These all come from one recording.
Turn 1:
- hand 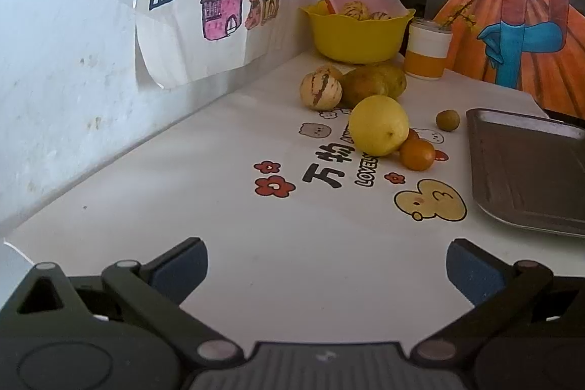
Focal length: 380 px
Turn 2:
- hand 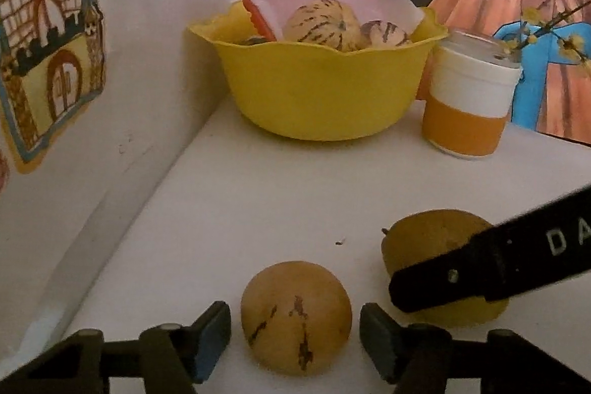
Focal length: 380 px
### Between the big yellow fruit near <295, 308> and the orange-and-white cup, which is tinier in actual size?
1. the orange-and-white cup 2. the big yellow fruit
2. the big yellow fruit

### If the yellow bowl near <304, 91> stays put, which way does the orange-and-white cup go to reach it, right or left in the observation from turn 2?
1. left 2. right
1. left

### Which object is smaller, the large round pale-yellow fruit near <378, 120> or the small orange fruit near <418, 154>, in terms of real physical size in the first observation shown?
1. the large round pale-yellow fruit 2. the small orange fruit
2. the small orange fruit

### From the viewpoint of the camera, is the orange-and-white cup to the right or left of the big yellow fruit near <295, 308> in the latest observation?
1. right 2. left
1. right

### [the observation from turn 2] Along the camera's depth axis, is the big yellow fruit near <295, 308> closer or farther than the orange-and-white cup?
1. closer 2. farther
1. closer

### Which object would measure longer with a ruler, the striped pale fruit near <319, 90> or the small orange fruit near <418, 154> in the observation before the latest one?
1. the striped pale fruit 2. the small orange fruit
1. the striped pale fruit

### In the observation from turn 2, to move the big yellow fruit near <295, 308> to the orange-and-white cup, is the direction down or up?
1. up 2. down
1. up

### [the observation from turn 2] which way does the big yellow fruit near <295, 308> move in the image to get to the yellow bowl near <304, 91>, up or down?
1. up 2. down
1. up

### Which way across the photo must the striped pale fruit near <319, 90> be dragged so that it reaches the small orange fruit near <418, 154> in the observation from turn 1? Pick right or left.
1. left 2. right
2. right

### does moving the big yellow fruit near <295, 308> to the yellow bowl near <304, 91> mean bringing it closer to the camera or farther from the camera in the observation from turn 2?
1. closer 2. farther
2. farther

